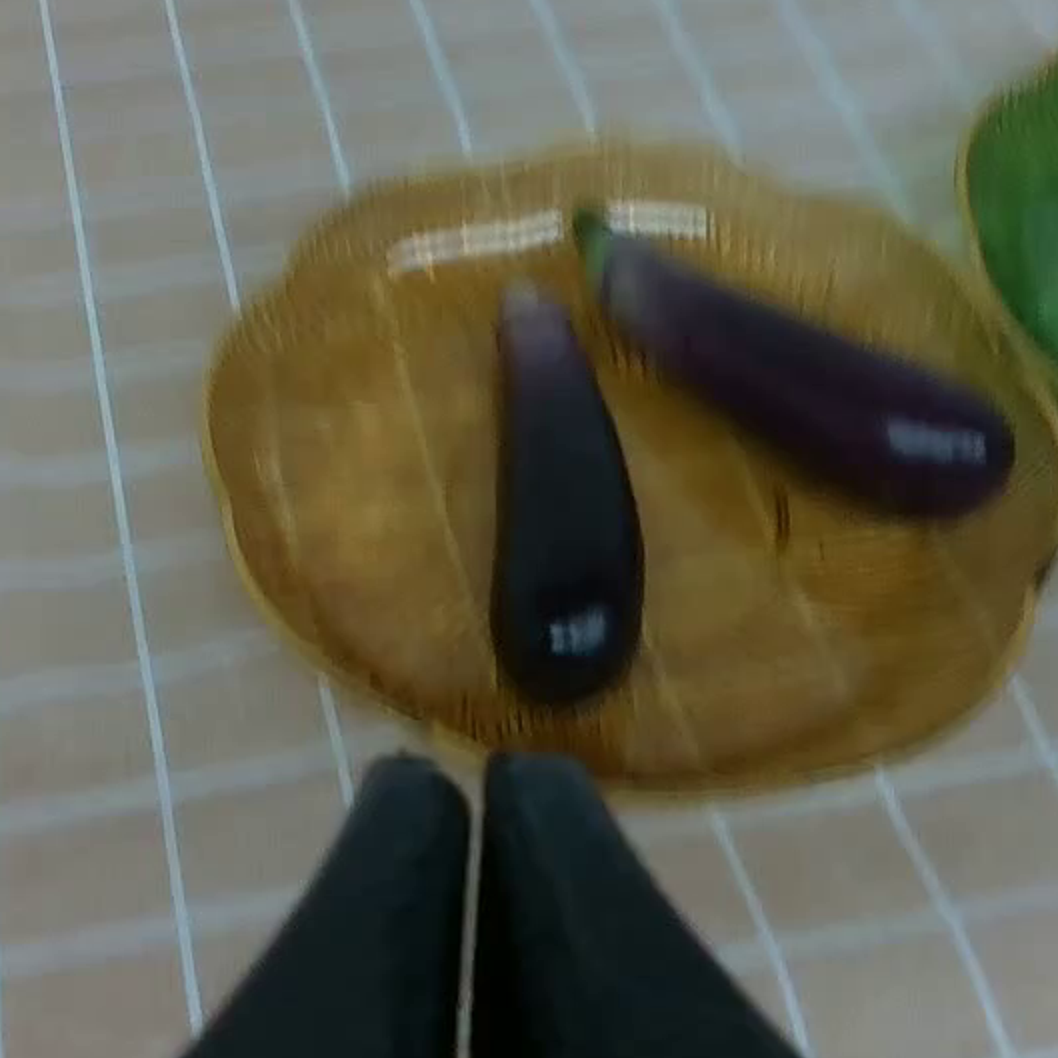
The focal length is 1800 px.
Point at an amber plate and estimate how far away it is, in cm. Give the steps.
Location: (349, 459)
Edges: (235, 322), (1037, 605)
Apparent size = √((1037 − 235)² + (605 − 322)²) = 850 px
Physical size ≈ 24.1 cm
Depth = focal length × physical size ÷ apparent size = 1800 × 24.1 ÷ 850 = 51.0 cm
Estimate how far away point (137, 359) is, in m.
0.58
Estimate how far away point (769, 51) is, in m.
0.70
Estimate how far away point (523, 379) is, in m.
0.54
